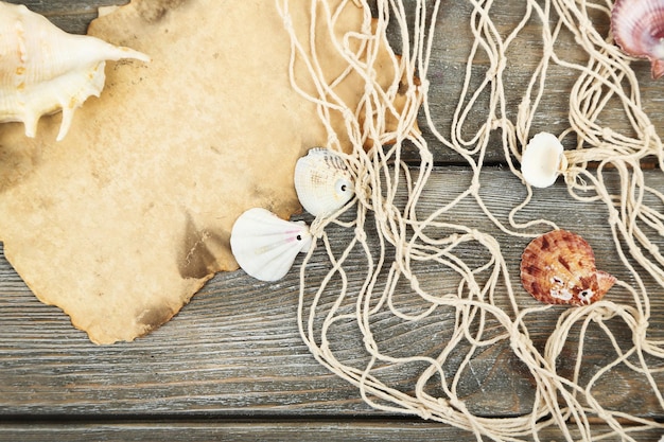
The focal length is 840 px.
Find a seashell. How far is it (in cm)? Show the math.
Location: (562, 270)
Edge pixels: (523, 252), (607, 290)
Apparent size = √((607 − 523)² + (290 − 252)²) = 92 px
Physical size ≈ 3.8 cm
Depth = focal length × physical size / apparent size = 840 × 3.8 / 92 = 34.7 cm
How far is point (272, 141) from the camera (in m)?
0.353
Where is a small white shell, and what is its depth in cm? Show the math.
Location: (267, 243)
Edge pixels: (230, 241), (309, 246)
Apparent size = √((309 − 230)² + (246 − 241)²) = 79 px
Physical size ≈ 3.3 cm
Depth = focal length × physical size / apparent size = 840 × 3.3 / 79 = 35.1 cm
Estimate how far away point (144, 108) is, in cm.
34.8
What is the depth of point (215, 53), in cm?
34.9
